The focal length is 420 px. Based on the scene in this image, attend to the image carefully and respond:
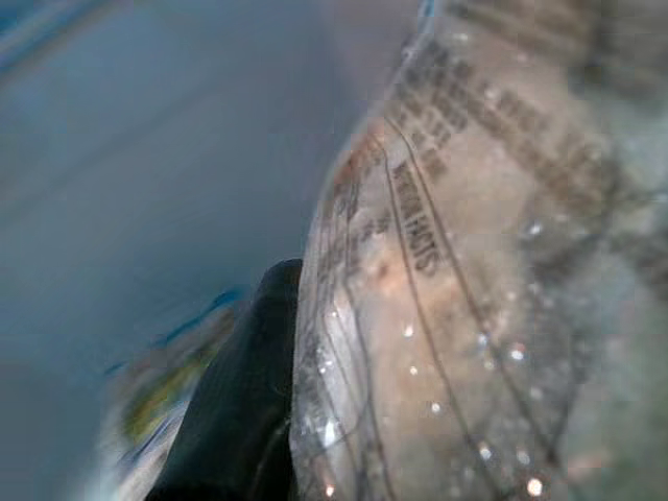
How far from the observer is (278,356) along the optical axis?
0.201ft

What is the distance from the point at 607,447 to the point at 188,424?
58 millimetres

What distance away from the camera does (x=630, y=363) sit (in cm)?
6.6

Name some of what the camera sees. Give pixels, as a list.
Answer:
- clear food bag (491, 271)

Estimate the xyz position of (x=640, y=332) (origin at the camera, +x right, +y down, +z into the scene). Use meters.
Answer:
(0.051, 0.014, 0.070)

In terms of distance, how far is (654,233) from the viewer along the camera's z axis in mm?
85

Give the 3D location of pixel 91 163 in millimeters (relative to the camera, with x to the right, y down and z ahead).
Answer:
(-129, -44, 224)

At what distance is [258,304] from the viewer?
0.06 metres

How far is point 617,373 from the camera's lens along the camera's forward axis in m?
0.07

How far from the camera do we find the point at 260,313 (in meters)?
0.06

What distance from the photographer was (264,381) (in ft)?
0.20

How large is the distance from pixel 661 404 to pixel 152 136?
227 millimetres

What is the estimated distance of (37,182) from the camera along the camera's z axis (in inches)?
8.91
